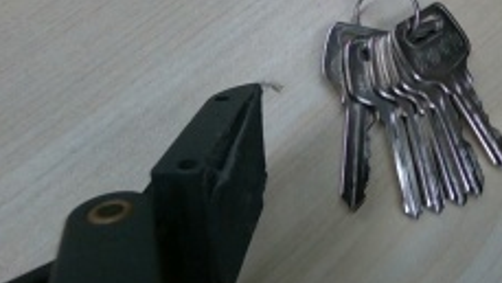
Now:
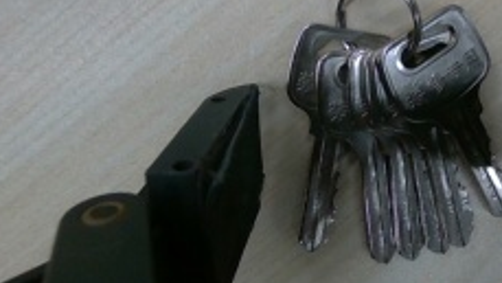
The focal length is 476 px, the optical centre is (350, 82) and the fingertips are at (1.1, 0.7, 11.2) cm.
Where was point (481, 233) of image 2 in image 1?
[490, 185]
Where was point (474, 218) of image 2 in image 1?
[482, 170]
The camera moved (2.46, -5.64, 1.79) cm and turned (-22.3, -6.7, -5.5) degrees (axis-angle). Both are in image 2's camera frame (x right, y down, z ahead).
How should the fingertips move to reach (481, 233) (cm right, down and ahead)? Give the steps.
Match in image 1: (490, 185)
Lens distortion: small
Without the rotation = (490, 185) rotated by (22.3, 6.7, 5.5) degrees = (549, 14)
Parallax in y = 14 - 233 = -219 px
Pixels from centre = 14 - 82 = -68 px
Depth = (focal length * move down - pixels from centre * move ahead) / parallax = (476 * (-5.64) - (-68) * 1.79) / (-219) = (-2684.64 - (-121.72)) / (-219) = -2562.92 / (-219) = 11.7 cm
Right of the camera = (x - centre x) * depth / focal length = (481 - 350) * 11.7 / 476 = 3.2 cm
Down from the camera = (y - centre y) * depth / focal length = (233 - 82) * 11.7 / 476 = 3.7 cm
Offset = (right, down, depth) - fingertips = (3.2, 3.7, 11.7) - (1.1, 0.7, 11.2) = (2.1, 3.0, 0.5) cm
Is that point where the fingertips would close? no
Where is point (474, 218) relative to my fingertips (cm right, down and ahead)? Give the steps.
Match in image 1: (482, 170)
Lens distortion: small
Without the rotation = (482, 170) rotated by (22.3, 6.7, 5.5) degrees = (544, -2)
Parallax in y = -2 - 218 = -220 px
Pixels from centre = -2 - 82 = -84 px
Depth = (focal length * move down - pixels from centre * move ahead) / parallax = (476 * (-5.64) - (-84) * 1.79) / (-220) = (-2684.64 - (-150.36)) / (-220) = -2534.28 / (-220) = 11.5 cm
Right of the camera = (x - centre x) * depth / focal length = (474 - 350) * 11.5 / 476 = 3.0 cm
Down from the camera = (y - centre y) * depth / focal length = (218 - 82) * 11.5 / 476 = 3.3 cm
Offset = (right, down, depth) - fingertips = (3.0, 3.3, 11.5) - (1.1, 0.7, 11.2) = (1.9, 2.6, 0.3) cm
Is that point where the fingertips would close? no
